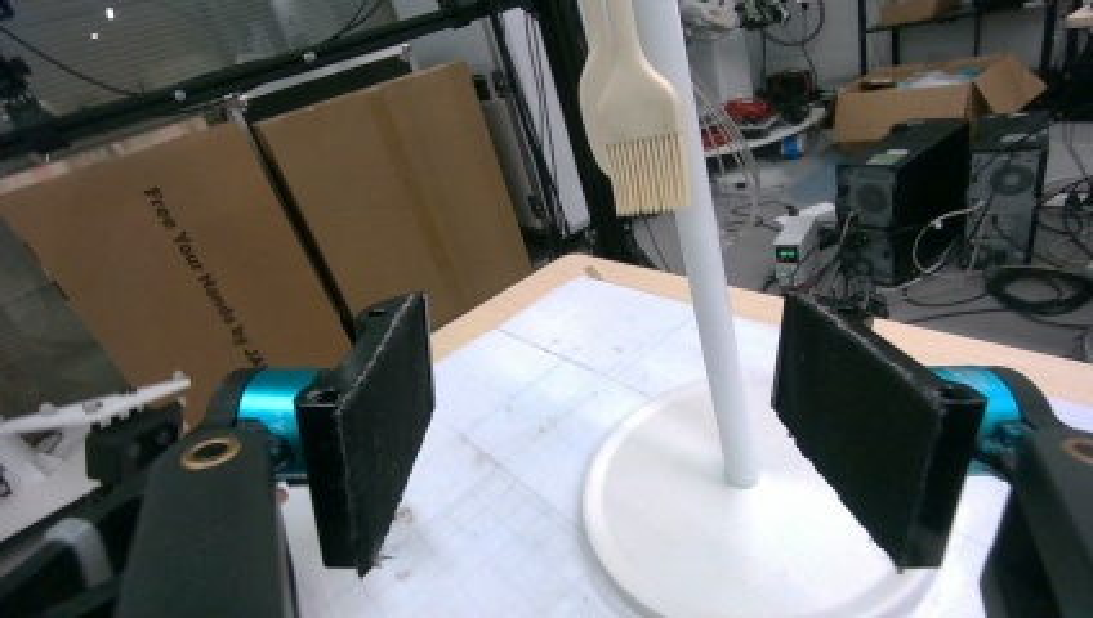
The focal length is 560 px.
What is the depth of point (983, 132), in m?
1.526
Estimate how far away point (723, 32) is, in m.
2.717
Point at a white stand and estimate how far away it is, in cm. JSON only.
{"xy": [715, 547], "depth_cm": 31.3}
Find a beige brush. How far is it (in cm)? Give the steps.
Position in the image: (640, 114)
Edges: (598, 111), (677, 100)
Size in the image = √((677 − 598)² + (111 − 100)²) = 80 px
Real size ≈ 3.4 cm
Distance from the camera = focal length × real size / size in the image = 560 × 3.4 / 80 = 23.8 cm
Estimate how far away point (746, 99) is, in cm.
300.7
